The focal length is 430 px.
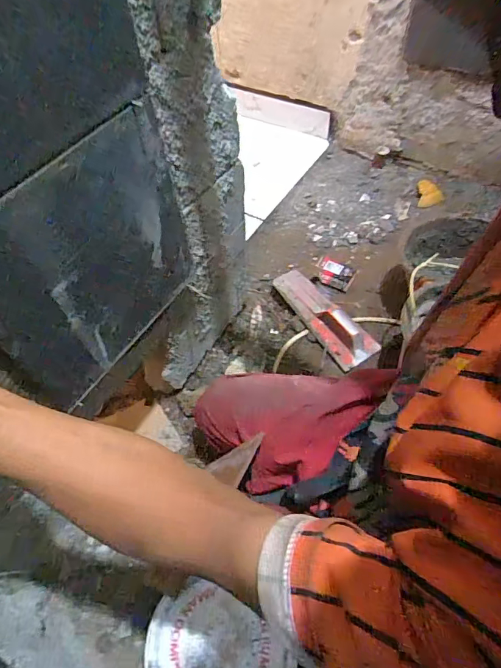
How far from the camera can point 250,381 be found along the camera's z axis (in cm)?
72.7

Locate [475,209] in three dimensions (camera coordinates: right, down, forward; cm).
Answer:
(64.8, -35.7, 122.4)

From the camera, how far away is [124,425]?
85.8cm

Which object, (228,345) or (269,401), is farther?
(228,345)

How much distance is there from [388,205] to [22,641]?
50.20 inches

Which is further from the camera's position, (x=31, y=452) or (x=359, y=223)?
(x=359, y=223)

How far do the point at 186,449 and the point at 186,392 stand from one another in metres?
0.121

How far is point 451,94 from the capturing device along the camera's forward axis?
3.775ft

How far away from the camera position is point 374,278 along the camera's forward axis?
1.091m

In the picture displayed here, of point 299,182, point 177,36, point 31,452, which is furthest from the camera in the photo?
point 299,182

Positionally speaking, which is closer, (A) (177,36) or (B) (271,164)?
(A) (177,36)

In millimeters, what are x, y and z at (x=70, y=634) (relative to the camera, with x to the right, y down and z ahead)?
(-275, 460, 650)

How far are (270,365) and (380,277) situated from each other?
14.99 inches

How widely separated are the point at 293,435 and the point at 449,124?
3.432ft

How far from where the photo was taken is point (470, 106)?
1142mm

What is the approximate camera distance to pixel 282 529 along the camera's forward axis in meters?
0.264

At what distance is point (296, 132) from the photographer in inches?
56.28

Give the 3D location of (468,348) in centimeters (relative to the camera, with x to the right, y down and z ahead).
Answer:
(13.0, 0.9, 25.5)

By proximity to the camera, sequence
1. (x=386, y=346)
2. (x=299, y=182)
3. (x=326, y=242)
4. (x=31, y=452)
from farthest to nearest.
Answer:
(x=299, y=182), (x=326, y=242), (x=386, y=346), (x=31, y=452)

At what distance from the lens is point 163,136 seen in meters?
0.533

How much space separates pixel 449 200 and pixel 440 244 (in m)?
0.338

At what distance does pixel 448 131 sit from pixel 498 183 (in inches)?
8.48

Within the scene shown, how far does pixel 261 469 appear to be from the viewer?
24.20 inches
